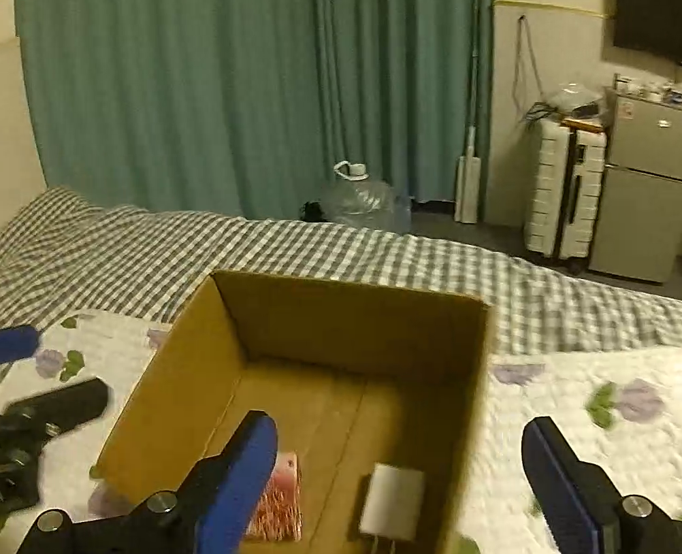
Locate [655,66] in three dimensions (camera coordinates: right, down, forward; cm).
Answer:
(135.6, -100.4, 132.4)

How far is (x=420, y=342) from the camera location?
31.2 centimetres

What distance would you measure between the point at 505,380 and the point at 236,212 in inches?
60.39

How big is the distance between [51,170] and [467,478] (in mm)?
1215

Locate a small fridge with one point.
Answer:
(646,205)

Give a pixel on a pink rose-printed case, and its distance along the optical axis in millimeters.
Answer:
(279, 498), 282 millimeters

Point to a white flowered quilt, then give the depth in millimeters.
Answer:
[640,430], 262 millimeters

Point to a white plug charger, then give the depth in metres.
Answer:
(393, 501), 0.259 metres

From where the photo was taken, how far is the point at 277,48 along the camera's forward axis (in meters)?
1.74

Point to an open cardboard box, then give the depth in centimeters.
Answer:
[293,301], 32.3 centimeters

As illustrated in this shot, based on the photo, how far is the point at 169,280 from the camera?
0.52 metres

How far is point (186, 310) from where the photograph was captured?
30.3 cm

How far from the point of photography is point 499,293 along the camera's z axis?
42.2 cm

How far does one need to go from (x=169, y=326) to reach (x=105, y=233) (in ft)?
1.16

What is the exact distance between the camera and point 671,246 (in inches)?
54.76

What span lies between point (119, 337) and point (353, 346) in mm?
289

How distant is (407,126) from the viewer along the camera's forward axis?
2.11 metres

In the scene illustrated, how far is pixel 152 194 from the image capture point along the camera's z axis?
51.86 inches

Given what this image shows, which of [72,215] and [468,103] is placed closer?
[72,215]

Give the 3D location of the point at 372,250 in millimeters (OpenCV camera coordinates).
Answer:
(39, -32, 516)

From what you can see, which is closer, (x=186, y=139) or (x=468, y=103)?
(x=186, y=139)
